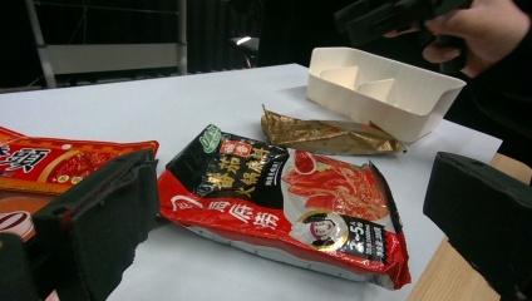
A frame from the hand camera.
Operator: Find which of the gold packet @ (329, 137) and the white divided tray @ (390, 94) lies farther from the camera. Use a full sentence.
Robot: Ranking the gold packet @ (329, 137) and the white divided tray @ (390, 94) by depth, the farther comes out as the white divided tray.
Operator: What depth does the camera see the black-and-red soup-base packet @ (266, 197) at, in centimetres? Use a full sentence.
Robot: In camera coordinates, the black-and-red soup-base packet @ (266, 197) has a depth of 23.7 centimetres.
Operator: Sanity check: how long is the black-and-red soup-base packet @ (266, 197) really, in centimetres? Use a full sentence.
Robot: The actual length of the black-and-red soup-base packet @ (266, 197) is close to 19.3 centimetres.
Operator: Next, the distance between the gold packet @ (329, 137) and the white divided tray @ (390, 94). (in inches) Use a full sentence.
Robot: A straight line from the gold packet @ (329, 137) to the white divided tray @ (390, 94) would be 10.2 inches long.
